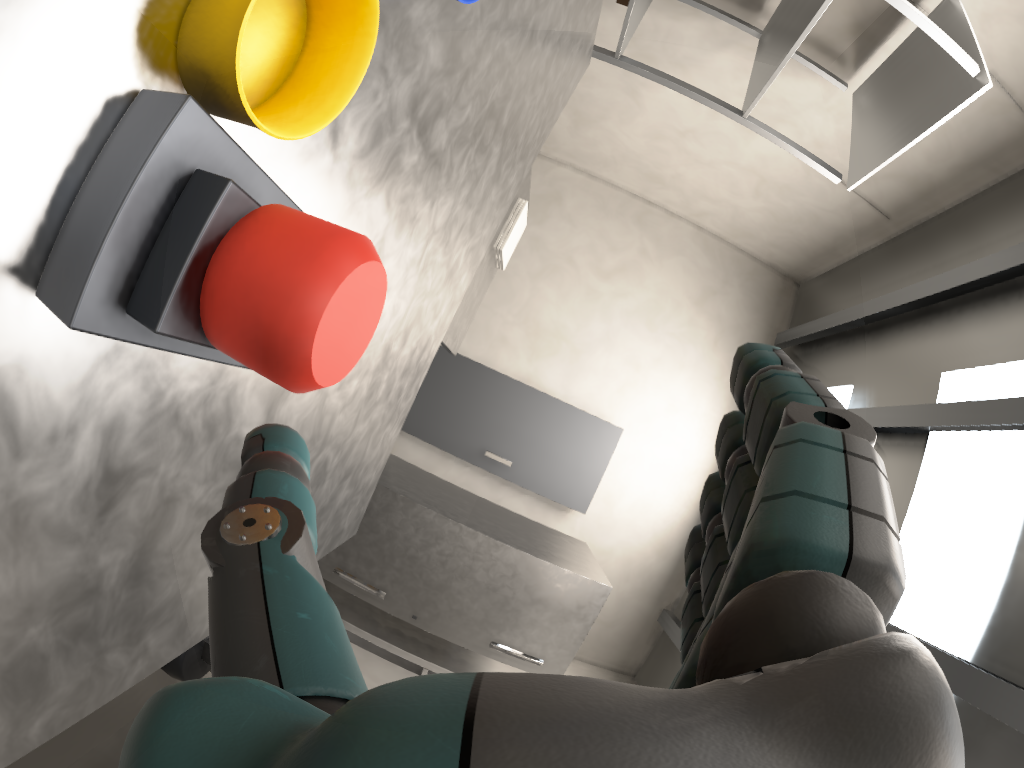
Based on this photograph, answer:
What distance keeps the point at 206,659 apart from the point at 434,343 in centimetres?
147.3

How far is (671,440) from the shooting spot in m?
4.10

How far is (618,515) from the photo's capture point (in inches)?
159.34

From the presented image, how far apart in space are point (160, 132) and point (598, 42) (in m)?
3.42

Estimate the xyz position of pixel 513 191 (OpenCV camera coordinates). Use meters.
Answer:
(0.004, -0.496, 1.092)

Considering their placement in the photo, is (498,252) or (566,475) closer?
(498,252)

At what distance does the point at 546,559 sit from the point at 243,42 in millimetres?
2710

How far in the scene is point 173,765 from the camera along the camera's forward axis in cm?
2.5

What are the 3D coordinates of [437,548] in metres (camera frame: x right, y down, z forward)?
(-0.439, 0.970, 2.518)

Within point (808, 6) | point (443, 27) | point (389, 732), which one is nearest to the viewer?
point (389, 732)

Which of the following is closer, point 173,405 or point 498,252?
point 173,405

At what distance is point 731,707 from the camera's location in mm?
30

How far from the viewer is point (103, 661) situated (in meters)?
0.23

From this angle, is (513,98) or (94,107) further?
(513,98)

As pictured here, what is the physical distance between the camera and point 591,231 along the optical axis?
4270mm

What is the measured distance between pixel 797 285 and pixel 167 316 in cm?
535.4

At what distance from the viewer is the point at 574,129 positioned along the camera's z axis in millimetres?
3694

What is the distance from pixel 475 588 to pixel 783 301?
4.16 metres

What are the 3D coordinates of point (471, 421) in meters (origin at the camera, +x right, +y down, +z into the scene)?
(-0.360, 0.334, 3.994)

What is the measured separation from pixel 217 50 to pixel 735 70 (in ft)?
10.62

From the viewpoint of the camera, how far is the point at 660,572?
4.00 metres

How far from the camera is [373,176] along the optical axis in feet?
1.42

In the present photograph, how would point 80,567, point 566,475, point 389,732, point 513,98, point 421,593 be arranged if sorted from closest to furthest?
point 389,732 < point 80,567 < point 513,98 < point 421,593 < point 566,475
